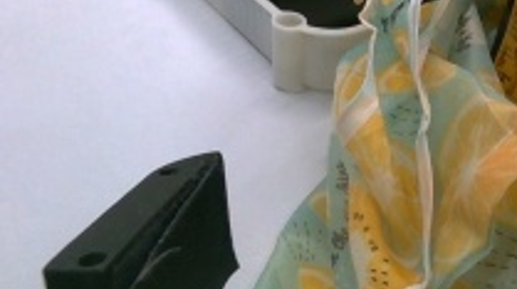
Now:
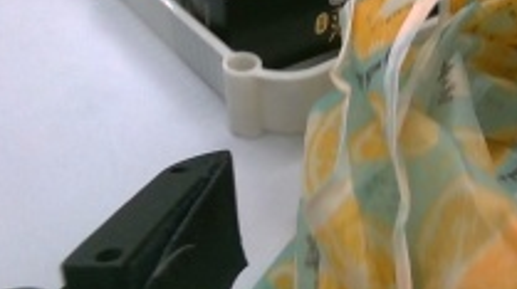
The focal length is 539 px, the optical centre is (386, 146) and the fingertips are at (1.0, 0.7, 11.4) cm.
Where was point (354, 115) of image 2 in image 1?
[379, 55]
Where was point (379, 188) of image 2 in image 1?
[403, 116]
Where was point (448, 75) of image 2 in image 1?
[465, 26]
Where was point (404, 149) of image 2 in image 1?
[425, 79]
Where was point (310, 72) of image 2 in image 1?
[349, 30]
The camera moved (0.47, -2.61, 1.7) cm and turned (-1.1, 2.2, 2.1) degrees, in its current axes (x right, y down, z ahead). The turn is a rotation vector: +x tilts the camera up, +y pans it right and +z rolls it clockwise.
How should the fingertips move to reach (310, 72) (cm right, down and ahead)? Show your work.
Match in image 1: (349, 30)
Lens distortion: small
With the camera's turn undone = (349, 30) rotated by (1.1, -2.2, -2.1) degrees = (323, 21)
Shift in y = 21 - 72 = -51 px
Pixels from centre = 21 - 146 = -125 px
Depth = (focal length * move down - pixels from centre * move ahead) / shift = (539 * (-2.61) - (-125) * 1.7) / (-51) = (-1406.79 - (-212.5)) / (-51) = -1194.29 / (-51) = 23.4 cm
Right of the camera = (x - centre x) * depth / focal length = (310 - 386) * 23.4 / 539 = -3.3 cm
Down from the camera = (y - centre y) * depth / focal length = (72 - 146) * 23.4 / 539 = -3.2 cm
From the fingertips = (right, down, depth) - fingertips = (-3.3, -3.2, 23.4) - (1.0, 0.7, 11.4) = (-4.3, -3.9, 12.0) cm
Between the fingers? no
